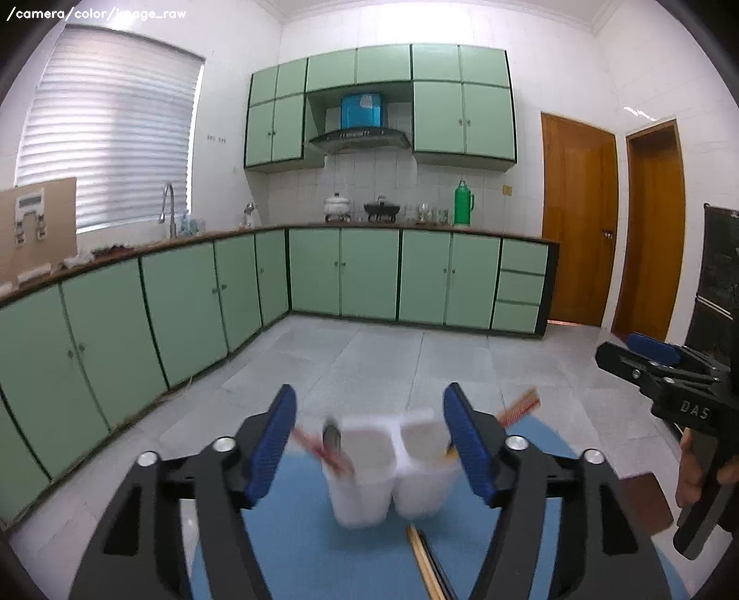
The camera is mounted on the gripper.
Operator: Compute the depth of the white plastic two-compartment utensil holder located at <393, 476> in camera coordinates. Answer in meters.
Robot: ~0.23 meters
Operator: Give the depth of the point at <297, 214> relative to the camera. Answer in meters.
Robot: ~2.69 meters
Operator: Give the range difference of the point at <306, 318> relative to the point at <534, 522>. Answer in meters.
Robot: ~2.32 meters
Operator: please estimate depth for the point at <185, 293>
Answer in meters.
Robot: ~1.25 meters
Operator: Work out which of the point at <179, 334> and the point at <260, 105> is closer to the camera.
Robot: the point at <179, 334>
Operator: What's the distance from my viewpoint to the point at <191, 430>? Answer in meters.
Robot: ~1.01 meters
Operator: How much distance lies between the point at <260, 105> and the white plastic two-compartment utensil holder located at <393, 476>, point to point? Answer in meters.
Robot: ~2.90 meters
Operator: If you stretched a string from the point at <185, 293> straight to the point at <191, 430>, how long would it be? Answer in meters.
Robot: ~0.69 meters
